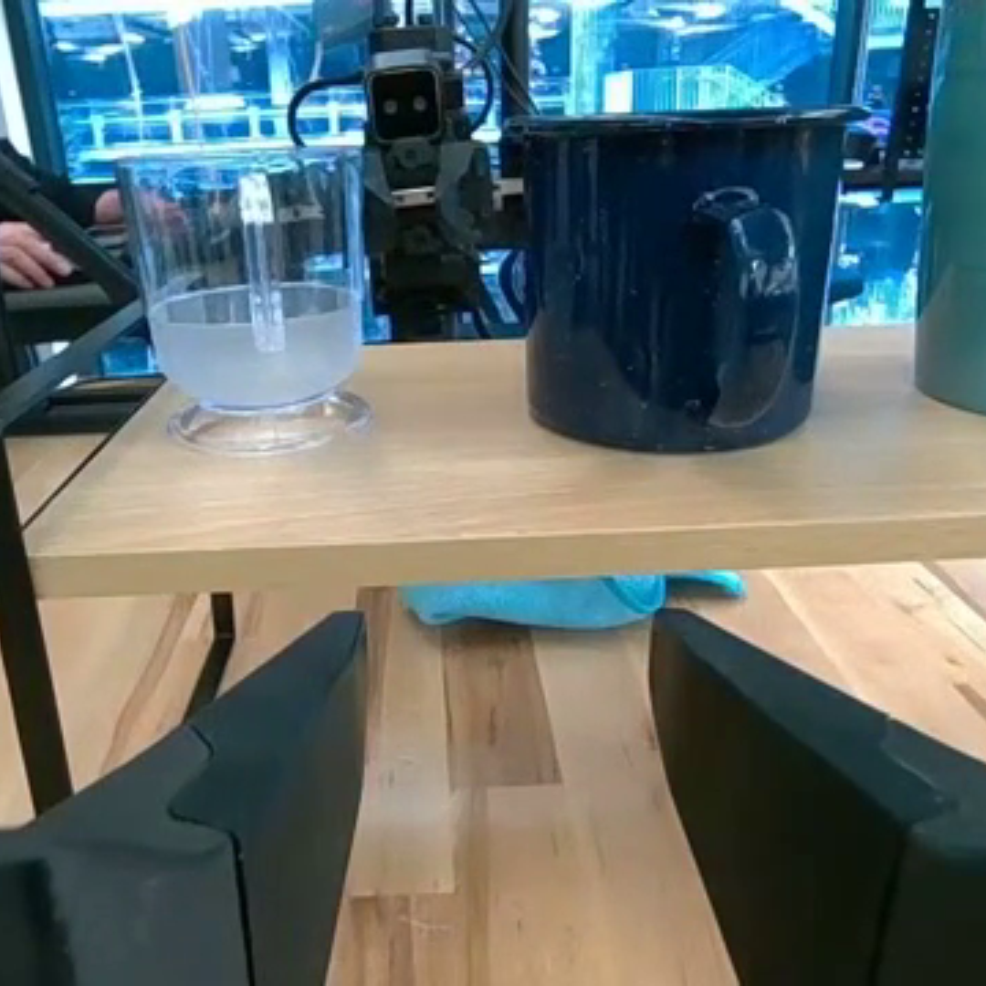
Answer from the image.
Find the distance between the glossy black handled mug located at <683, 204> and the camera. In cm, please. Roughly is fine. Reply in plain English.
Along the camera's viewing axis, the glossy black handled mug located at <683, 204> is 22 cm out.
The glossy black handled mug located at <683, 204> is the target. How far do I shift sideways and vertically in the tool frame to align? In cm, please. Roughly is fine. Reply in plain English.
To center the glossy black handled mug located at <683, 204> on the tool axis, the gripper moves 5 cm to the right and 5 cm up.
